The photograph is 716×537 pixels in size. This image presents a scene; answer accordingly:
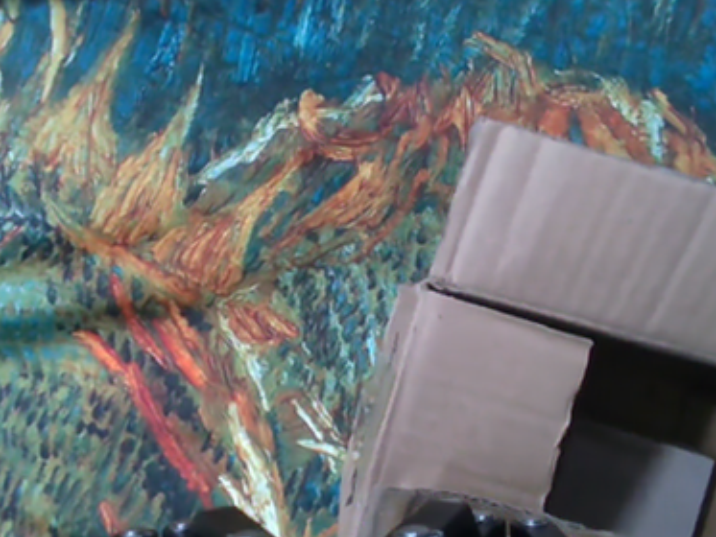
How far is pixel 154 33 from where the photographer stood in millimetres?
400

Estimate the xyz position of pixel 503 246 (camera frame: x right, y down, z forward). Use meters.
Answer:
(0.045, -0.008, 0.257)

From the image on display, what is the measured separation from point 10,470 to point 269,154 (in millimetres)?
199

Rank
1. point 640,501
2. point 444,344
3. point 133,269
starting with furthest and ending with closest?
1. point 133,269
2. point 640,501
3. point 444,344

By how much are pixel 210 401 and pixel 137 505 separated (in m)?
0.061

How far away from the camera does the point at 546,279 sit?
0.259m

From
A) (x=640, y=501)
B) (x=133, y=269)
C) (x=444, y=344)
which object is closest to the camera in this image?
(x=444, y=344)

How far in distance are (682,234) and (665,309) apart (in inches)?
0.96

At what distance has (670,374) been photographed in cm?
37.3

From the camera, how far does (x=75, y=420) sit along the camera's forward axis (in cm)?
40.2

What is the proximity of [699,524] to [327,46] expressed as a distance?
26.9 centimetres

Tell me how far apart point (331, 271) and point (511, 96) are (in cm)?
12.1

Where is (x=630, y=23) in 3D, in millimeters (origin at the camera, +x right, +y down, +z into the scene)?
(130, -118, 401)

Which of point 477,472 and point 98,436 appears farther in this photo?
point 98,436

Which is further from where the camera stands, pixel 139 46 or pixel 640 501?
pixel 139 46

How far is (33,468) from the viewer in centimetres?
40.2

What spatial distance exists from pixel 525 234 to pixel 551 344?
3.5 cm

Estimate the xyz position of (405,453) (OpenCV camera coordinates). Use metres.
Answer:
(0.015, 0.058, 0.263)

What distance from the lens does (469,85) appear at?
1.317 ft

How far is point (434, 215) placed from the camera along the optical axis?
40.3 cm

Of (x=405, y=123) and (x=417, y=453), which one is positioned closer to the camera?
(x=417, y=453)

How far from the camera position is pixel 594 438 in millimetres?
340

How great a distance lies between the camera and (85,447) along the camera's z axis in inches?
15.85
